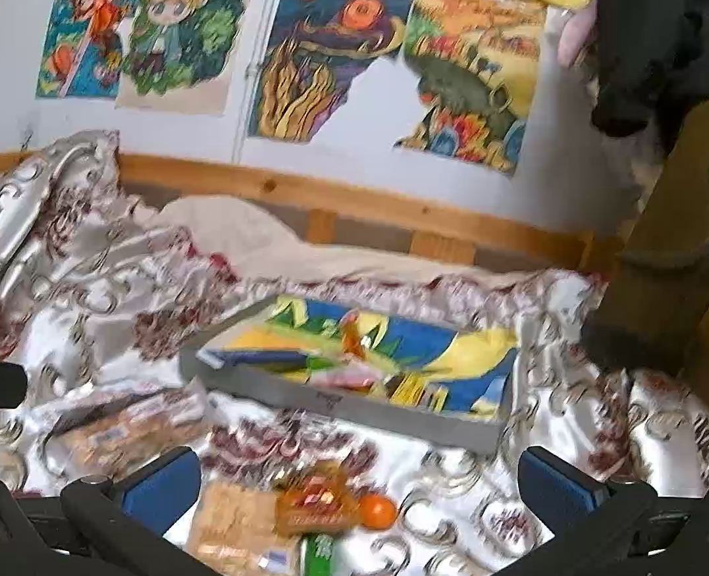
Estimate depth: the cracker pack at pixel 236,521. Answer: It's roughly 309 mm from the lens.
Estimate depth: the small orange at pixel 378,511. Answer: It's roughly 341 mm from the lens.
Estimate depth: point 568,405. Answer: It's roughly 526 mm from the lens.
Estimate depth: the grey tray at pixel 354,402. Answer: It's roughly 453 mm from the lens.
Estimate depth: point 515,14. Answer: It's roughly 821 mm from the lens.
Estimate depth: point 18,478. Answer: It's roughly 279 mm from the lens.
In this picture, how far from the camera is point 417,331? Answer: 677 mm.
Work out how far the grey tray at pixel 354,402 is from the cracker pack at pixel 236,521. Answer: ~175 mm
